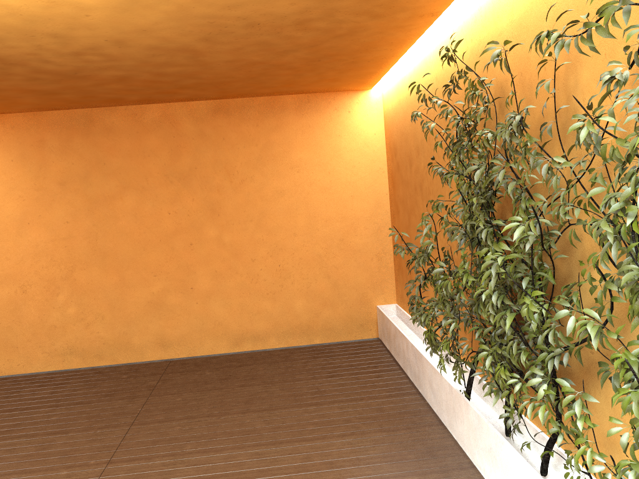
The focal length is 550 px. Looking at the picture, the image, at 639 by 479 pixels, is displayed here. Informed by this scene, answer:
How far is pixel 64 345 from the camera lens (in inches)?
256

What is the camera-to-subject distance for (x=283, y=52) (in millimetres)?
4516

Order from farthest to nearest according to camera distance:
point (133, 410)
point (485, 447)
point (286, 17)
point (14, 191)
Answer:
point (14, 191) → point (133, 410) → point (286, 17) → point (485, 447)

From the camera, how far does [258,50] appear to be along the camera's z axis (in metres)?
4.39

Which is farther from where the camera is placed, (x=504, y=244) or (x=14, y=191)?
(x=14, y=191)

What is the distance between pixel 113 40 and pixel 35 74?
120 centimetres

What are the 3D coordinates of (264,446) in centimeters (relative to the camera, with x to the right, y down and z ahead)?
(-41, 153, 407)

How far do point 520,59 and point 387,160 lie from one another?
3.64 m

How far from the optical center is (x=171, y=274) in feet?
21.5

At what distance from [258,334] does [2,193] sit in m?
3.35

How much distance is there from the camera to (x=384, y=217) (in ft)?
22.0

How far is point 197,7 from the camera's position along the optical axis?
3319 mm

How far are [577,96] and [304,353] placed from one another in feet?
14.9

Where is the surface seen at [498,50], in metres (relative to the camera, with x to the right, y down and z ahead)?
(0.78, -0.82, 2.41)

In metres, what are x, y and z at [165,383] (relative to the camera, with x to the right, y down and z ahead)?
(-1.58, 1.48, 5.68)

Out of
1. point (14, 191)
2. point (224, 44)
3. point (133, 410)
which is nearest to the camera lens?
point (224, 44)

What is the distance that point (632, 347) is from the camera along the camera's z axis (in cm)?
225

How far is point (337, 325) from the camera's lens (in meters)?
6.76

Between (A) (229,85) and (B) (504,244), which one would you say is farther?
(A) (229,85)

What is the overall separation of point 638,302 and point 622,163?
0.46 meters

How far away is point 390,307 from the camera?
6.78m

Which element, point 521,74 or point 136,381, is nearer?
point 521,74

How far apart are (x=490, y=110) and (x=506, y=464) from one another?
1.99 meters
